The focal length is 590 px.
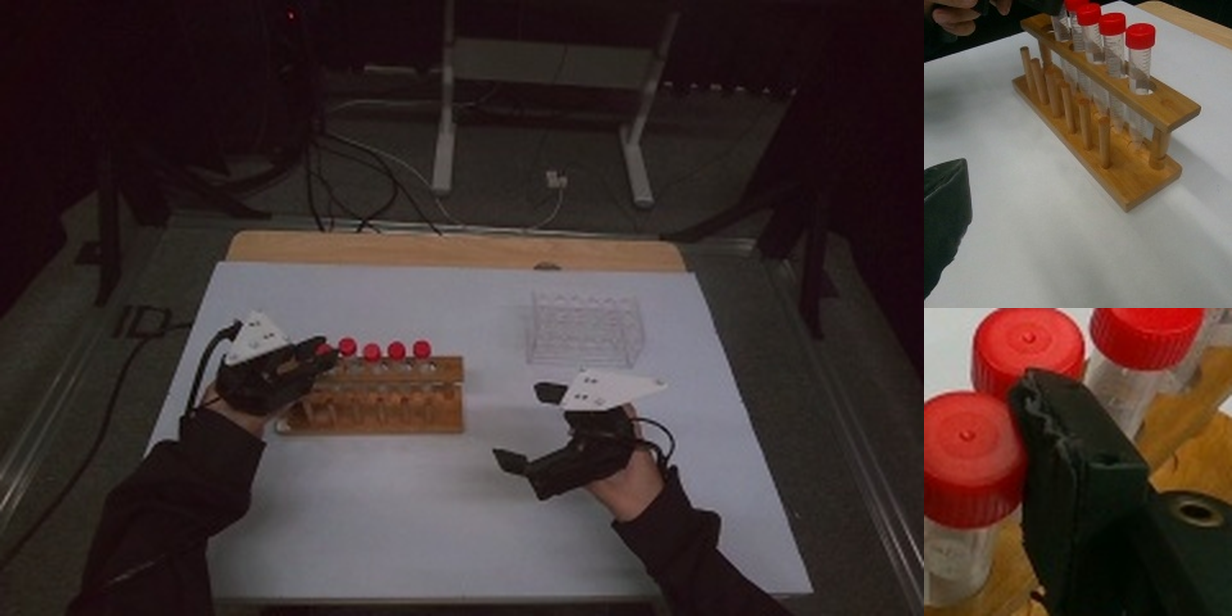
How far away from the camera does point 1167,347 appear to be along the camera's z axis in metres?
0.125

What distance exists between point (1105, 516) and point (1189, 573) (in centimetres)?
1.5

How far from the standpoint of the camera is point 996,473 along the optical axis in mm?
85

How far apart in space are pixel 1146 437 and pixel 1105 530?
0.286 ft

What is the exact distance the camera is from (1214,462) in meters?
0.261

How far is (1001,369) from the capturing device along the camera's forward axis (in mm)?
99

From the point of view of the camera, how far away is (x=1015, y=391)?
0.093m

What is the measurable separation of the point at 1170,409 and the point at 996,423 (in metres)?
0.091

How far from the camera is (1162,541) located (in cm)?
7.2

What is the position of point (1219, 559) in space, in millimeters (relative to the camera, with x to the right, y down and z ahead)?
(14, 10, 70)

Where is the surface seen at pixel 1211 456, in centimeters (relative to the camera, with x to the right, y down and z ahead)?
(5.1, -0.3, 26.3)

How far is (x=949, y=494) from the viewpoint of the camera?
0.272 feet

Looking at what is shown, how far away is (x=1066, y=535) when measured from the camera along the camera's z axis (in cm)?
8.0

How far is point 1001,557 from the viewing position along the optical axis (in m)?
0.130

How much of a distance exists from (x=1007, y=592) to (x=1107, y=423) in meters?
0.058

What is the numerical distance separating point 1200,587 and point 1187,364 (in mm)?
115

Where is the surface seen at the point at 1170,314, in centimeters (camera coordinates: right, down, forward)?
(1.8, -2.9, 12.4)
